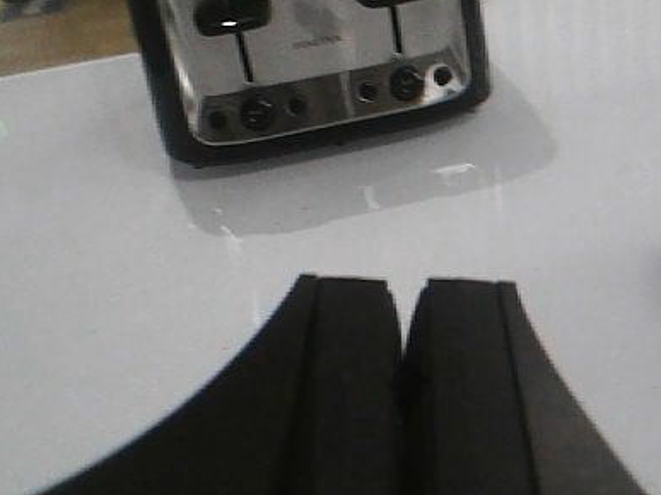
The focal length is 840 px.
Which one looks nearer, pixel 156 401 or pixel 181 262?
pixel 156 401

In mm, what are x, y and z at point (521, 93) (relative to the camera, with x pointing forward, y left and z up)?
(697, -163, 131)

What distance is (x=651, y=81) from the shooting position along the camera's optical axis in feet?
2.216

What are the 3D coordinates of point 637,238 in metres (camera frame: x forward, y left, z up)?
(0.506, -0.189, 0.005)

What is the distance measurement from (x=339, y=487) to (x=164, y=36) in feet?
1.831

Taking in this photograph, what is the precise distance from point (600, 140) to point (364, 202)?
0.606 ft

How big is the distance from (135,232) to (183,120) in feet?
0.295

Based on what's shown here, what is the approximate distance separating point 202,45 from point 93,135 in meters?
0.204

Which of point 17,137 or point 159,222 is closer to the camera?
point 159,222

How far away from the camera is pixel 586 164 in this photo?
58.7cm

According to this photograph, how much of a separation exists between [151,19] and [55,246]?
0.174m

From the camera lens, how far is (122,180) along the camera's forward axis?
686 mm

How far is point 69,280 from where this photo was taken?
0.580 metres

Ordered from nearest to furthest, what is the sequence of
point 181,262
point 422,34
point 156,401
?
point 156,401, point 181,262, point 422,34

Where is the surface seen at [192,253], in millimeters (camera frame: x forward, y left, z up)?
(582, 93, -3)

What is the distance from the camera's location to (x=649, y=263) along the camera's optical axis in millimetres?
485

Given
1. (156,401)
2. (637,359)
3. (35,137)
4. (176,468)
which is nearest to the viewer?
(176,468)

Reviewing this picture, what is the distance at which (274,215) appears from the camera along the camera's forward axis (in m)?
0.602

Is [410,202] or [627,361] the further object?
[410,202]

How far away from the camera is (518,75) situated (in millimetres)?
726

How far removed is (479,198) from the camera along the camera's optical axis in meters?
0.574

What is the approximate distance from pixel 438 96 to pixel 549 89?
0.386 feet

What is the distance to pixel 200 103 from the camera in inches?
24.72
